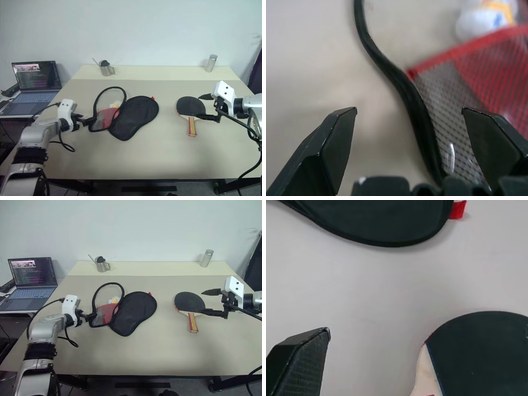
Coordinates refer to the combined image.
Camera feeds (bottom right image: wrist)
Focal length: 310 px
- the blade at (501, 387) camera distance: 244 mm
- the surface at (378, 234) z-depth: 299 mm
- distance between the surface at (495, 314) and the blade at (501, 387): 67 mm
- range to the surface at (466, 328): 263 mm
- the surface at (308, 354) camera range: 84 mm
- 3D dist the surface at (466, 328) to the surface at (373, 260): 106 mm
